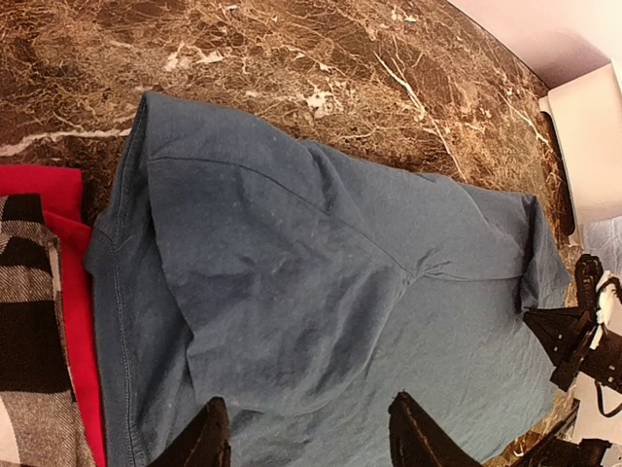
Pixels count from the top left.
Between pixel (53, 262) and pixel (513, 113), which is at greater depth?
pixel (513, 113)
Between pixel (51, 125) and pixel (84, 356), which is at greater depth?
pixel (51, 125)
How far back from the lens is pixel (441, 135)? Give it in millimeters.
318 millimeters
